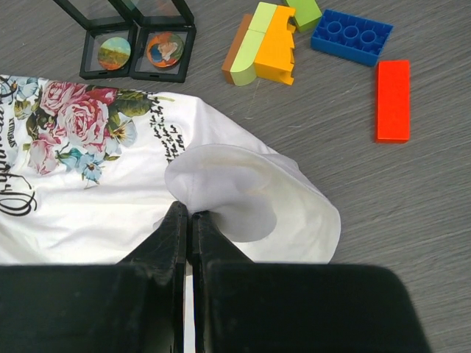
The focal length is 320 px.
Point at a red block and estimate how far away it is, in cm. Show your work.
Pixel: (394, 70)
Endpoints: (392, 61), (392, 142)
Size in the image = 142 - 61 = 81 px
Real size ≈ 7.5 cm
Distance = focal length × real size / size in the image = 320 × 7.5 / 81 = 29.6 cm
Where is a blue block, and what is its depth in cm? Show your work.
Pixel: (350, 37)
Endpoints: (316, 26), (383, 46)
Size in the image = √((383 - 316)² + (46 - 26)²) = 70 px
Real size ≈ 6.3 cm
Distance = focal length × real size / size in the image = 320 × 6.3 / 70 = 28.8 cm
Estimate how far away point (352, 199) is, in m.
0.29
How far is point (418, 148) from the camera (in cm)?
28.2
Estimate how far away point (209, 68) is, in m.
0.36
